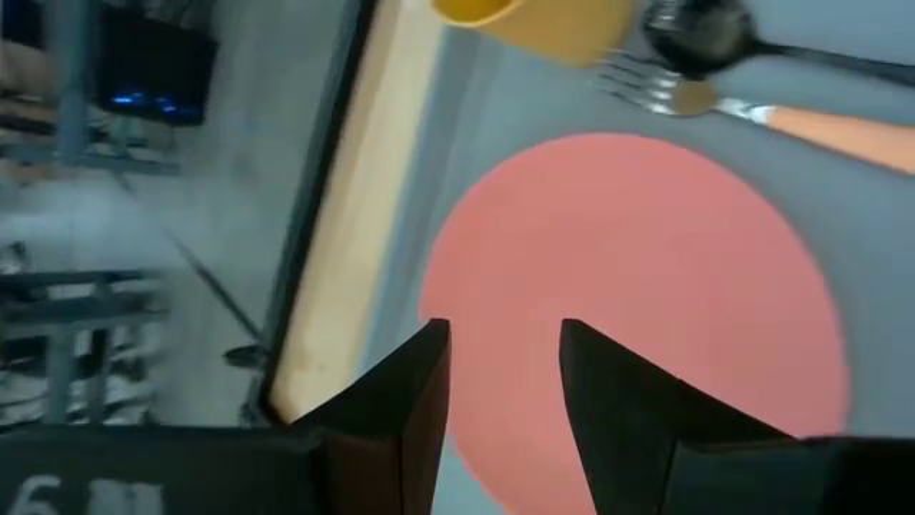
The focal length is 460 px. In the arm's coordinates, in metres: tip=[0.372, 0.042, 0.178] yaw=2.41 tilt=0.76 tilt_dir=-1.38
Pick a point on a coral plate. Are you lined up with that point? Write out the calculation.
Coral plate: pixel (629, 288)
Where the gripper would land if it went straight down: (683, 317)
Error right in the picture ≈ -0.028 m
Error up in the picture ≈ 0.016 m
Picture right, in the arm's axes = (cos(yaw), sin(yaw)) = (cos(2.41), sin(2.41)) = (-0.744, 0.668)
Picture up, in the arm's axes = (-sin(yaw), cos(yaw)) = (-0.668, -0.744)
Move = error right × picture right + error up × picture up = -0.028 × (-0.744, 0.668) + 0.016 × (-0.668, -0.744) = (0.010, -0.031) m
Goal = tip + move = (0.372, 0.042) + (0.010, -0.031) = (0.382, 0.011) m
Length of the move = √(0.010² + (-0.031)²) = 0.033 m
Lined up (within 0.02 m)? 0.033 ≥ 0.02, so no
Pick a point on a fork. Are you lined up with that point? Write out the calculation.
Fork: pixel (779, 118)
Where the gripper would land if it went straight down: (683, 317)
Error right in the picture ≈ 0.051 m
Error up in the picture ≈ 0.096 m
Picture right, in the arm's axes = (cos(yaw), sin(yaw)) = (cos(2.41), sin(2.41)) = (-0.744, 0.668)
Picture up, in the arm's axes = (-sin(yaw), cos(yaw)) = (-0.668, -0.744)
Move = error right × picture right + error up × picture up = 0.051 × (-0.744, 0.668) + 0.096 × (-0.668, -0.744) = (-0.102, -0.037) m
Goal = tip + move = (0.372, 0.042) + (-0.102, -0.037) = (0.270, 0.005) m
Length of the move = √((-0.102)² + (-0.037)²) = 0.109 m
Lined up (within 0.02 m)? 0.109 ≥ 0.02, so no
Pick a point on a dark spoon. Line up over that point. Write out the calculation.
Dark spoon: pixel (708, 36)
Where the gripper would land if it went straight down: (683, 317)
Error right in the picture ≈ 0.023 m
Error up in the picture ≈ 0.144 m
Picture right, in the arm's axes = (cos(yaw), sin(yaw)) = (cos(2.41), sin(2.41)) = (-0.744, 0.668)
Picture up, in the arm's axes = (-sin(yaw), cos(yaw)) = (-0.668, -0.744)
Move = error right × picture right + error up × picture up = 0.023 × (-0.744, 0.668) + 0.144 × (-0.668, -0.744) = (-0.113, -0.092) m
Goal = tip + move = (0.372, 0.042) + (-0.113, -0.092) = (0.259, -0.050) m
Length of the move = √((-0.113)² + (-0.092)²) = 0.146 m
Lined up before moving (within 0.02 m)? 0.146 ≥ 0.02, so no
